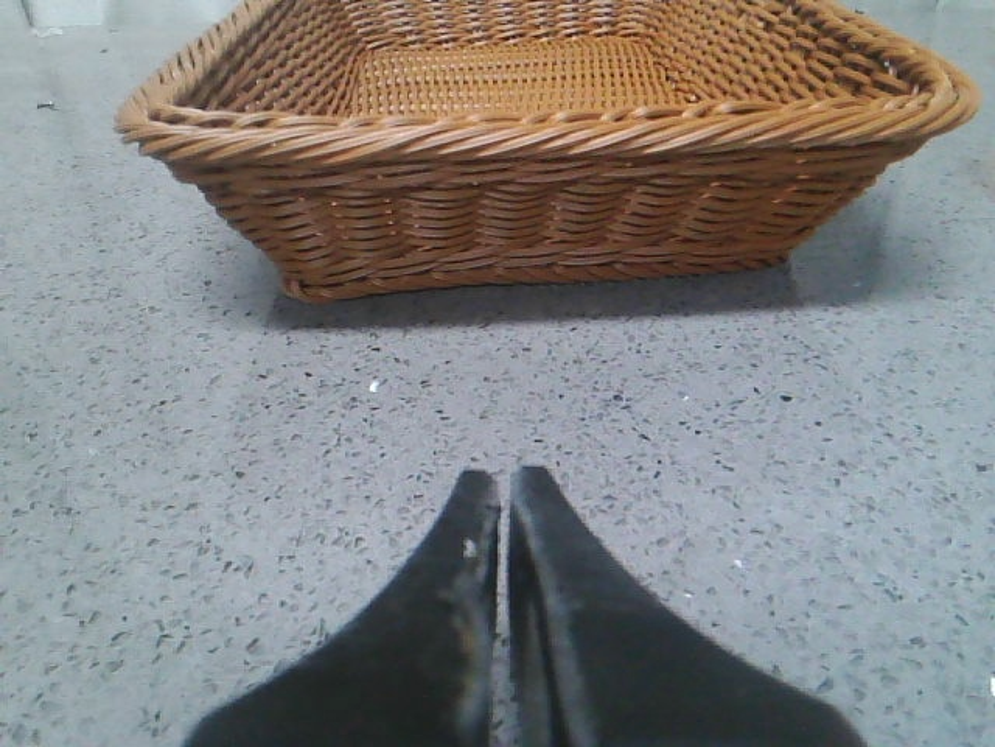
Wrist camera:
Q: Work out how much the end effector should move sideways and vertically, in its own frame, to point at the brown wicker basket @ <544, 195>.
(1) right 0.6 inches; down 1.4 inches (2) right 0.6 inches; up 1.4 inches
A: (2)
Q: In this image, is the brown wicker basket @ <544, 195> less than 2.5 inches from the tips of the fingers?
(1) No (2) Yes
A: (1)
